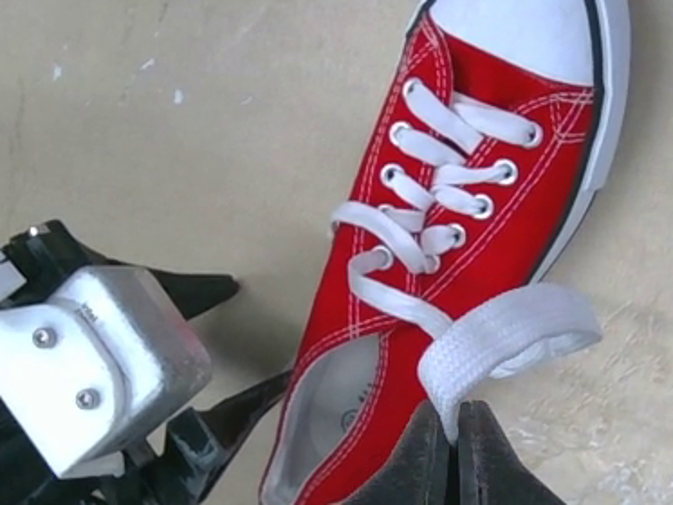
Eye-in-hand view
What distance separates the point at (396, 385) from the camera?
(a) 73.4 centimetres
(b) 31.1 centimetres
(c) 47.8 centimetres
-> (b)
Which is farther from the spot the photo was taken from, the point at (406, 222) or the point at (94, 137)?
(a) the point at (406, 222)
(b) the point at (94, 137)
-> (b)
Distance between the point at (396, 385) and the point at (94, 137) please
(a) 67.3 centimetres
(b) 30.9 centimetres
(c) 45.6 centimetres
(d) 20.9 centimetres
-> (d)
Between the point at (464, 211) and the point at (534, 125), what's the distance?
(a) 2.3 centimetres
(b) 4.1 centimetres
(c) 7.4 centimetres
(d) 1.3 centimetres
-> (b)
